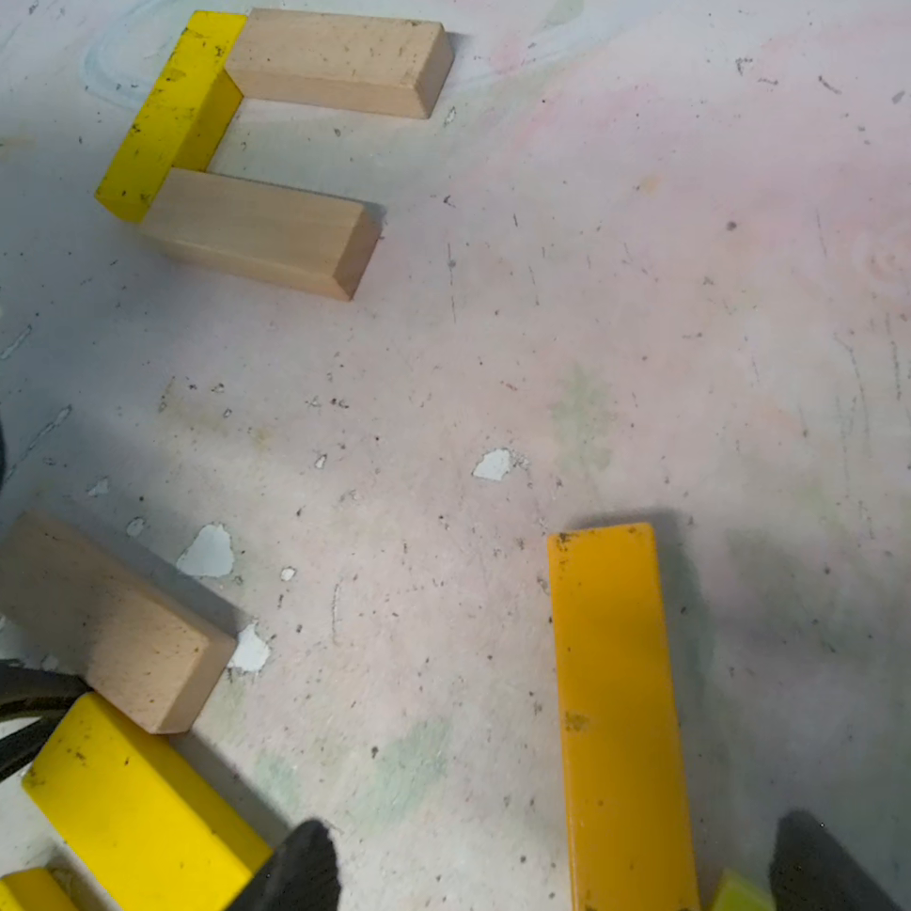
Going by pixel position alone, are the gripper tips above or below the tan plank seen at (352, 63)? Below
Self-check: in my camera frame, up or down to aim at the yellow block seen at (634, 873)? Down
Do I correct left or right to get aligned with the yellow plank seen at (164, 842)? Left
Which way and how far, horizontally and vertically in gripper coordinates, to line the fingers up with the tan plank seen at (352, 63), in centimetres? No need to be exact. 7 centimeters left, 11 centimeters up
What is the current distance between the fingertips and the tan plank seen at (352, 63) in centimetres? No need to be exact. 26 centimeters
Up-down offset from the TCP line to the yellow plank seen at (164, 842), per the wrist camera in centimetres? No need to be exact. 7 centimeters down
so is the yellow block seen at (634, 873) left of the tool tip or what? No
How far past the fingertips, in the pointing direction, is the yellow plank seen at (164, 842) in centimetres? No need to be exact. 5 centimeters
